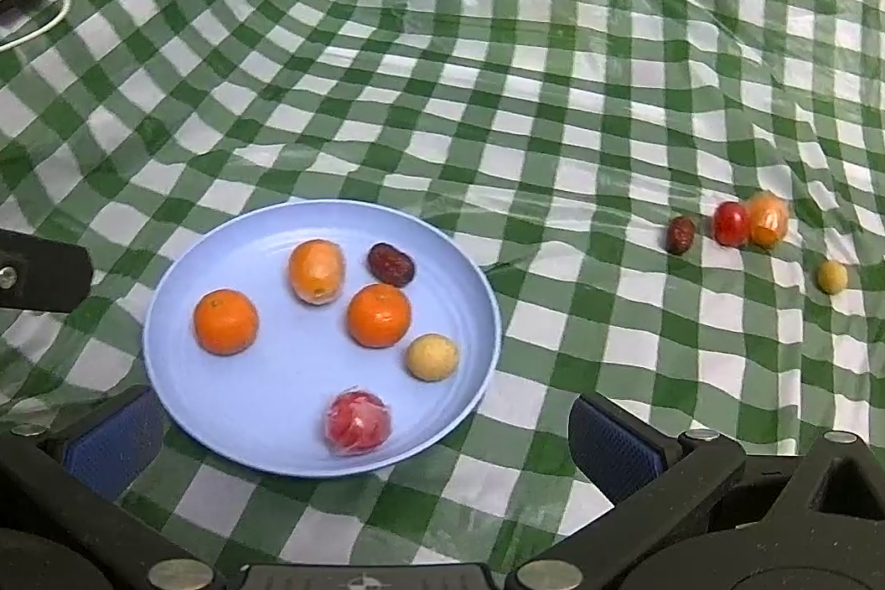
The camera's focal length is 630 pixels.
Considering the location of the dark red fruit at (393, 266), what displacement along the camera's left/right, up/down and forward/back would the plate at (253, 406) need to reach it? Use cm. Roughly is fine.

right: 8, then up: 7, then forward: 6

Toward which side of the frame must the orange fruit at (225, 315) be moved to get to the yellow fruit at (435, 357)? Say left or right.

right

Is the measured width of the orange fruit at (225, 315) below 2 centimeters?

No.

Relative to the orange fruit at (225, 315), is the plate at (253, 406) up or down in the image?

down

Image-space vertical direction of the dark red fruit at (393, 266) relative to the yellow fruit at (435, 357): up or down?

up

